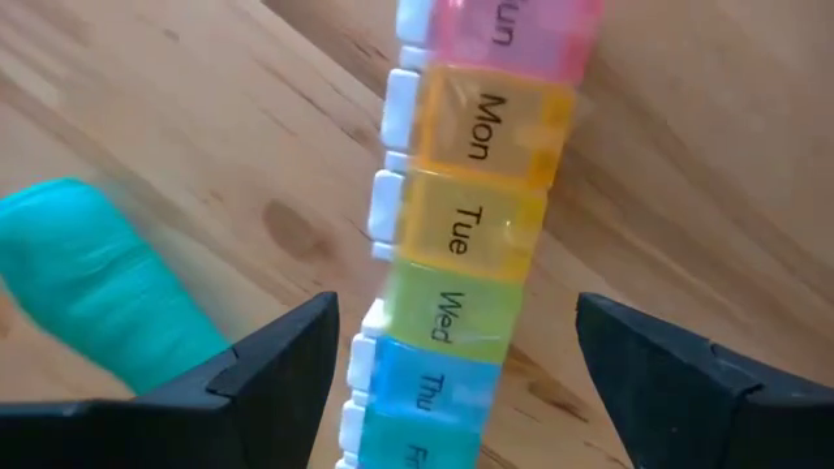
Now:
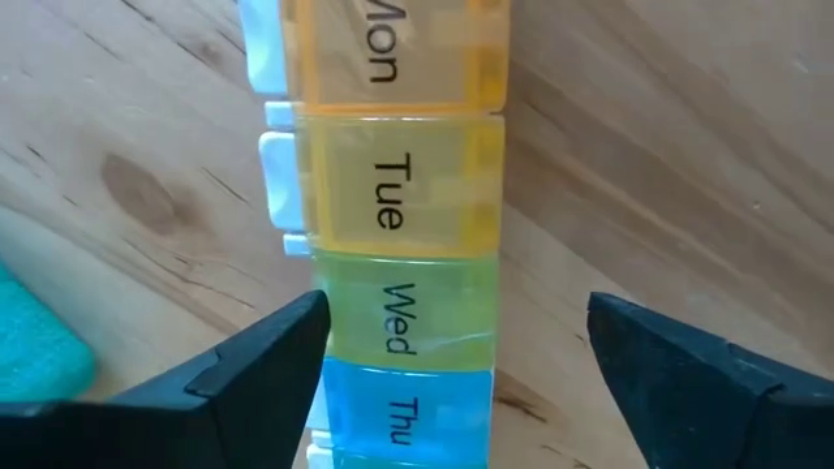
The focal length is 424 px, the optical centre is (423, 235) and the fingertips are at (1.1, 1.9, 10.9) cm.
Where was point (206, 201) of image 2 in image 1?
[341, 239]
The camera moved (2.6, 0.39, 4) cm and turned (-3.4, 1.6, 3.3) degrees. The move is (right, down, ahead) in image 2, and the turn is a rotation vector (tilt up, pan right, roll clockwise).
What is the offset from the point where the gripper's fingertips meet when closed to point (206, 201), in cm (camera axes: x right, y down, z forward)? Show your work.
Same point in image 1: (341, 239)
Lens distortion: small
Without the rotation = (341, 239) rotated by (3.4, -1.6, -3.3) degrees = (328, 219)
Parallax in x = 328 − 206 = 122 px
Pixels from centre = 328 − 423 = -95 px
Depth = (focal length × move right − pixels from centre × move ahead) ÷ parallax = (424 × 2.6 − (-95) × 4) ÷ 122 = (1102.4 − (-380)) ÷ 122 = 1482.4 ÷ 122 = 12.2 cm
Right of the camera = (x − centre x) × depth ÷ focal length = (206 − 423) × 12.2 ÷ 424 = -6.2 cm
Down from the camera = (y − centre y) × depth ÷ focal length = (201 − 235) × 12.2 ÷ 424 = -1.0 cm
Offset = (right, down, depth) − fingertips = (-6.2, -1.0, 12.2) − (1.1, 1.9, 10.9) = (-7.3, -2.9, 1.3) cm
Between the fingers? no
